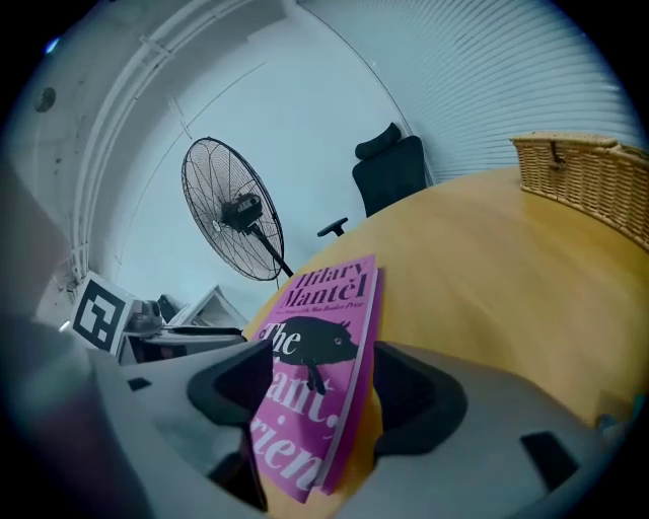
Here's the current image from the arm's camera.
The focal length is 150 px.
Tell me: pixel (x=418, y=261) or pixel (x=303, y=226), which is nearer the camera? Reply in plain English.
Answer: From the camera's viewpoint, the closer of pixel (x=418, y=261) and pixel (x=303, y=226) is pixel (x=418, y=261).
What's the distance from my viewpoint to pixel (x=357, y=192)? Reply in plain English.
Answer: In this image, the depth of pixel (x=357, y=192) is roughly 106.2 cm.
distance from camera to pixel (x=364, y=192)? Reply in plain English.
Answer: The depth of pixel (x=364, y=192) is 97.1 cm.
